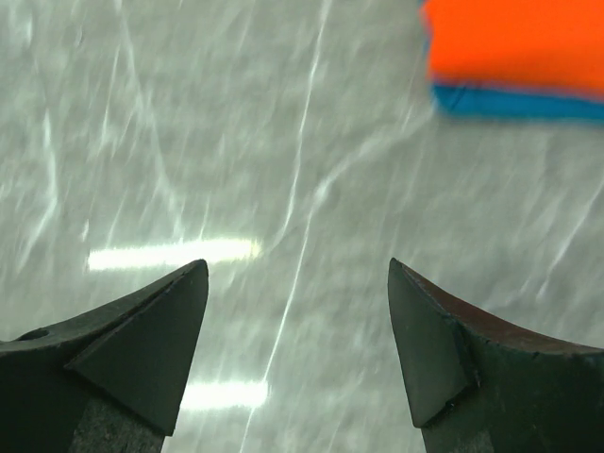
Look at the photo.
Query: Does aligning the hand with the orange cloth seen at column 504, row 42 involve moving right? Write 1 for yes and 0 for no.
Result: 1
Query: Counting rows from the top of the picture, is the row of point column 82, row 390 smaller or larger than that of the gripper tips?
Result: The row number is larger for point column 82, row 390.
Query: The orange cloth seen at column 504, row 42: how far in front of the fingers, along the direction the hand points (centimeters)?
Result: That'd be 24.3 cm.
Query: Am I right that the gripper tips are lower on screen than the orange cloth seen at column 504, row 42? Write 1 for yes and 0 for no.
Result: 1.
